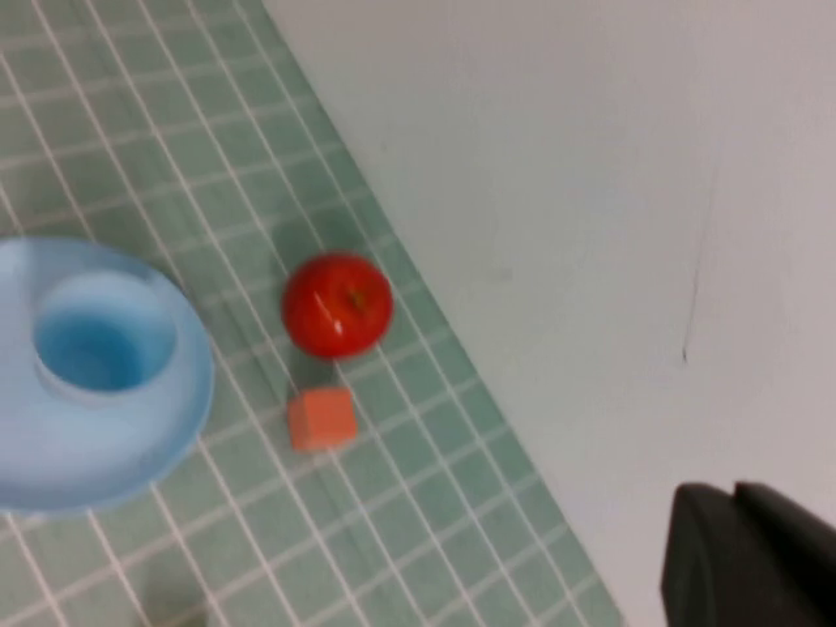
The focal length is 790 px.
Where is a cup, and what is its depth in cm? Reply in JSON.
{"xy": [103, 344], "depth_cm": 52.2}
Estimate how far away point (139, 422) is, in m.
0.529
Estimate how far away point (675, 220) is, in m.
0.471
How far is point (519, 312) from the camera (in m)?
0.613
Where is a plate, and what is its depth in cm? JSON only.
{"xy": [79, 465], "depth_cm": 50.1}
